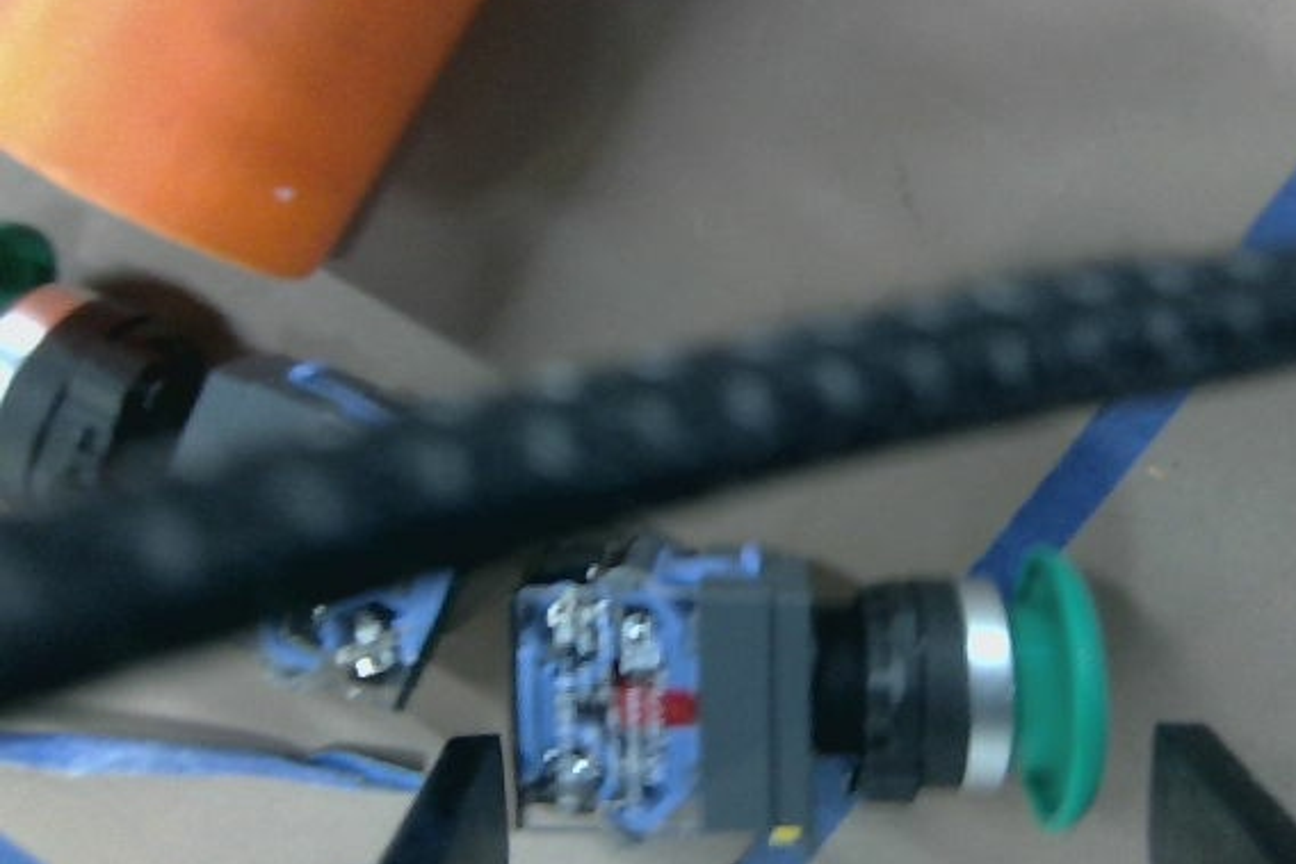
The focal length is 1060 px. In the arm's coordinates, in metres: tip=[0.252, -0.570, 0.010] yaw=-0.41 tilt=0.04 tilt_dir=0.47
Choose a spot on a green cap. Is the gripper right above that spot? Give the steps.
Green cap: at (1062, 701)
Spot straight below the gripper: (817, 753)
Offset right in the image ≈ 0.033 m
Offset up in the image ≈ 0.012 m
Image right, in the arm's axes = (cos(yaw), sin(yaw)) = (cos(-0.41), sin(-0.41)) = (0.917, -0.399)
Image up, in the arm's axes = (-sin(yaw), cos(yaw)) = (0.399, 0.917)
Move = offset right × image right + offset up × image up = 0.033 × (0.917, -0.399) + 0.012 × (0.399, 0.917) = (0.035, -0.002) m
Target = tip + move = (0.252, -0.570) + (0.035, -0.002) = (0.287, -0.572) m
Length of the move = √(0.035² + (-0.002)²) = 0.035 m
Lined up (within 0.02 m)? 0.035 ≥ 0.02, so no
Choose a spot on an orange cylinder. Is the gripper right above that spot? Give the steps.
Orange cylinder: at (240, 1)
Spot straight below the gripper: (817, 753)
Offset right in the image ≈ -0.071 m
Offset up in the image ≈ 0.105 m
Image right, in the arm's axes = (cos(yaw), sin(yaw)) = (cos(-0.41), sin(-0.41)) = (0.917, -0.399)
Image up, in the arm's axes = (-sin(yaw), cos(yaw)) = (0.399, 0.917)
Move = offset right × image right + offset up × image up = -0.071 × (0.917, -0.399) + 0.105 × (0.399, 0.917) = (-0.023, 0.125) m
Target = tip + move = (0.252, -0.570) + (-0.023, 0.125) = (0.229, -0.445) m
Length of the move = √((-0.023)² + 0.125²) = 0.127 m
Lined up (within 0.02 m)? 0.127 ≥ 0.02, so no
